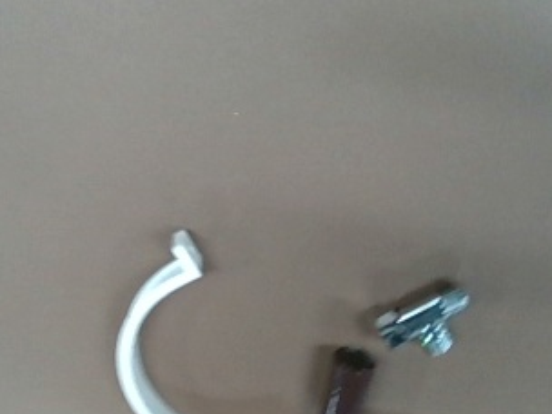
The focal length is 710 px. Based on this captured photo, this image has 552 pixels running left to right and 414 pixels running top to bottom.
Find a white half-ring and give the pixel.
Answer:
(147, 400)

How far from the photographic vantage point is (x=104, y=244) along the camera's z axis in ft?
1.537

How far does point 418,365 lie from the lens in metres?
0.492

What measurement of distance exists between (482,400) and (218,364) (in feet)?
0.622

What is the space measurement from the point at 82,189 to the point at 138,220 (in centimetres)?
4.2

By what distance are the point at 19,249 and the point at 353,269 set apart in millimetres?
227

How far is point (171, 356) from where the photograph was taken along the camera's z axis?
1.628 ft

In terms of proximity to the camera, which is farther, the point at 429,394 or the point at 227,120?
the point at 429,394

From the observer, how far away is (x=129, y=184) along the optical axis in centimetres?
45.4

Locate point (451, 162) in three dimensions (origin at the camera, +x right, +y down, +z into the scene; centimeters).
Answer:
(10.6, -2.6, 44.5)

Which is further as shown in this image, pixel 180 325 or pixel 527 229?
pixel 180 325

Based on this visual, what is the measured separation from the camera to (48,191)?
1.500 feet

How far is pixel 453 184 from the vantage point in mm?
449

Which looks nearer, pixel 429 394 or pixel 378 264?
pixel 378 264

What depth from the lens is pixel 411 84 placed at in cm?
43.1

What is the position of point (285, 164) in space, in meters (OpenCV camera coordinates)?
(0.006, -0.026, 0.448)

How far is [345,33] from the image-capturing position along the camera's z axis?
0.422 metres

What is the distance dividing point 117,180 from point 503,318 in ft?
0.895
